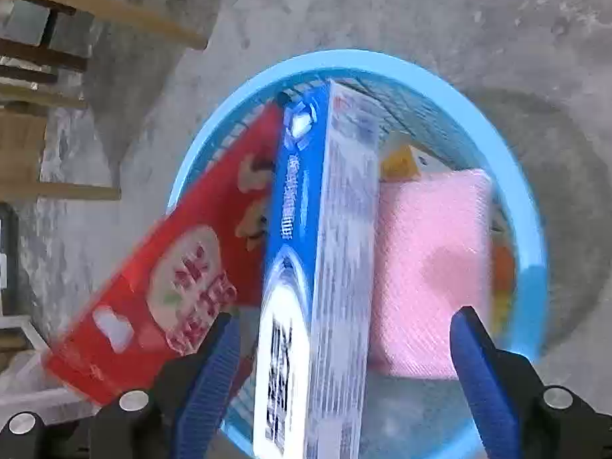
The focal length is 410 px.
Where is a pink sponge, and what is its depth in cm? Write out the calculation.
Pixel: (433, 224)
Endpoints: (427, 378), (438, 174)
Size in the image = √((438 − 427)² + (378 − 174)²) = 204 px
Physical size ≈ 10.5 cm
Distance = focal length × physical size / size in the image = 410 × 10.5 / 204 = 21.1 cm
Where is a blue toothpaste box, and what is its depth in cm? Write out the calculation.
Pixel: (322, 209)
Endpoints: (265, 279), (371, 289)
Size in the image = √((371 − 265)² + (289 − 279)²) = 106 px
Physical size ≈ 5.2 cm
Distance = focal length × physical size / size in the image = 410 × 5.2 / 106 = 20.1 cm
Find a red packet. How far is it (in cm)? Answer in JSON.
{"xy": [199, 263], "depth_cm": 20.1}
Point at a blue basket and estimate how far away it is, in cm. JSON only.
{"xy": [430, 420], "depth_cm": 19.9}
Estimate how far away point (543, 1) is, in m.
0.34
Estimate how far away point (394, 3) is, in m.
0.43
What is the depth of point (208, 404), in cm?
8.7
